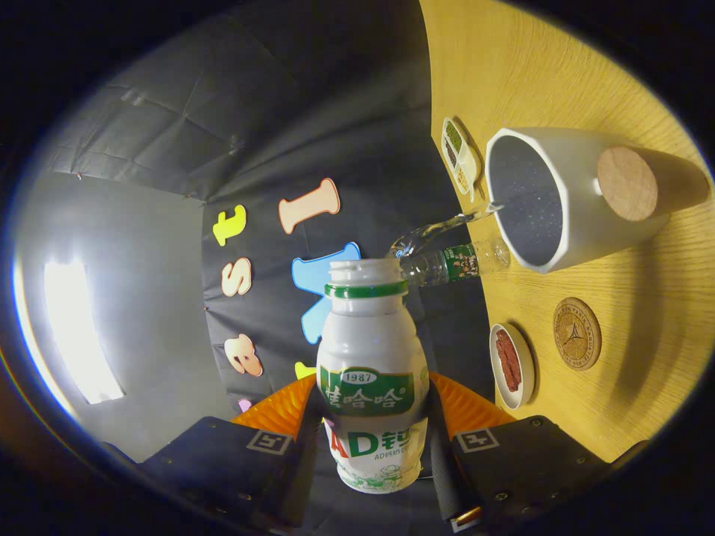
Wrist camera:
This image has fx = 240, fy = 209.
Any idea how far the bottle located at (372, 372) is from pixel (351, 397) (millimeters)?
17
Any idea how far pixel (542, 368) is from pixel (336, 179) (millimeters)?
945
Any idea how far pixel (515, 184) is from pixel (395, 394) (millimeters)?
153
